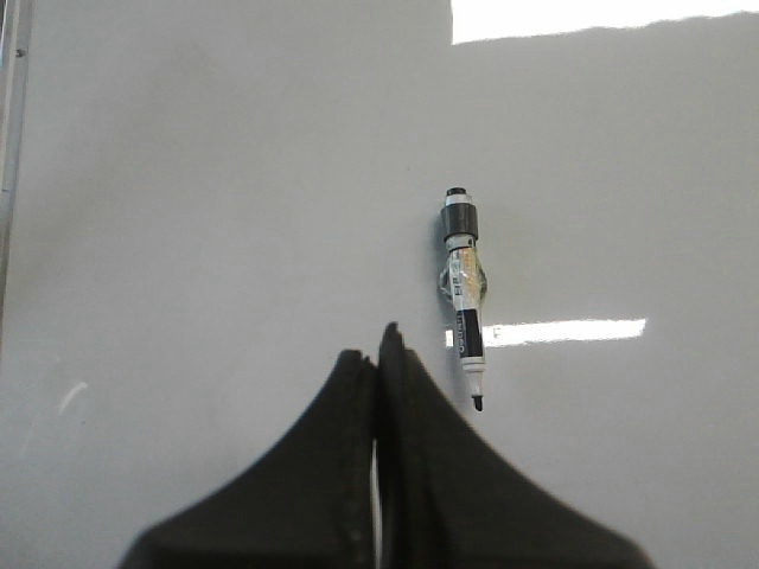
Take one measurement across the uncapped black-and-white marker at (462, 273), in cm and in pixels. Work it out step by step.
Physical size ≈ 11.6 cm
Edges: (462, 187), (462, 370)
Size in pixels = 370 − 187 = 183 px
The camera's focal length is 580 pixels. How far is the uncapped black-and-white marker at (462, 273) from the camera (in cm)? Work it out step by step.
Distance = focal length × physical size ÷ size in pixels = 580 × 11.6 ÷ 183 = 36.8 cm
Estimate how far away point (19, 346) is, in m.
0.387
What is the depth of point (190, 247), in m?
0.396
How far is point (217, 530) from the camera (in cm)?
5.7
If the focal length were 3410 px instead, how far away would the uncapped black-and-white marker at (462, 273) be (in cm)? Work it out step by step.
Distance = focal length × physical size ÷ size in pixels = 3410 × 11.6 ÷ 183 = 216.2 cm
